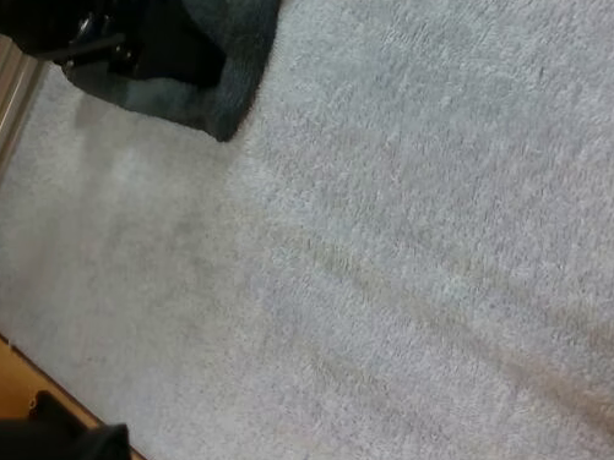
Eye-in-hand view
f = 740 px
Question: Please tell me the depth of the point at (596,148) as seen from the camera.
Answer: 0.311 m

Question: Judging from the image, how far is the point at (79,345) from the point at (596,148)?
Answer: 0.334 m

Question: Taking depth into account, what's the distance between the point at (581,20) and the point at (91,81)?
Answer: 0.309 m

Question: Range to the point at (423,166)?
Answer: 0.357 m

Question: The point at (374,103) is how far from the camera?
Answer: 0.379 m

